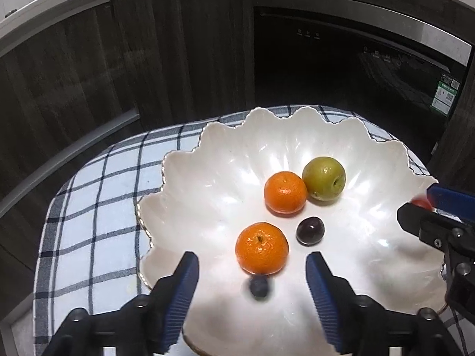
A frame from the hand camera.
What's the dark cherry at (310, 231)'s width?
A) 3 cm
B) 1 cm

A)

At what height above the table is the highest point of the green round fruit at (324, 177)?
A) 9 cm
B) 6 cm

B)

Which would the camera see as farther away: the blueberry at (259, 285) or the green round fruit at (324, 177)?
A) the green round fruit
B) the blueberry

A)

